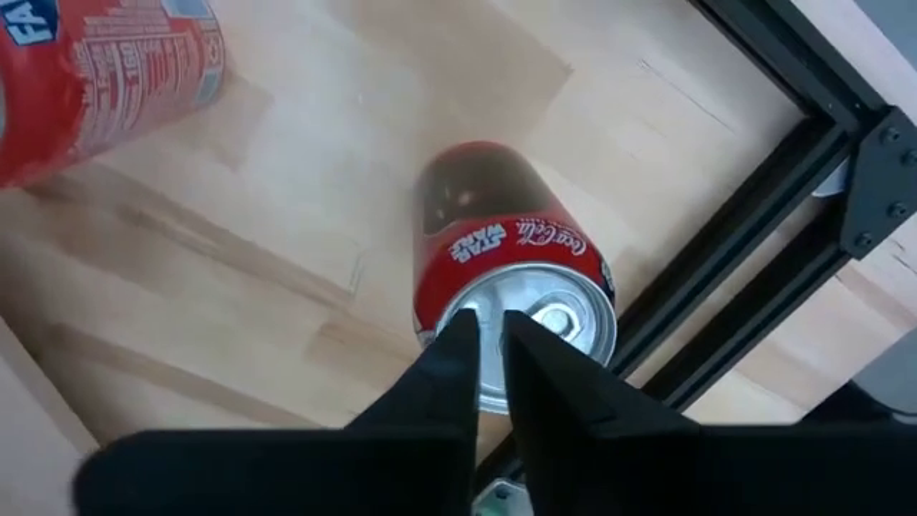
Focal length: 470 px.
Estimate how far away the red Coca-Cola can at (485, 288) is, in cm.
14.2
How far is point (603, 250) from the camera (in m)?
0.267
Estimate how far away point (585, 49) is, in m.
0.218
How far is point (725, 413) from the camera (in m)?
0.326
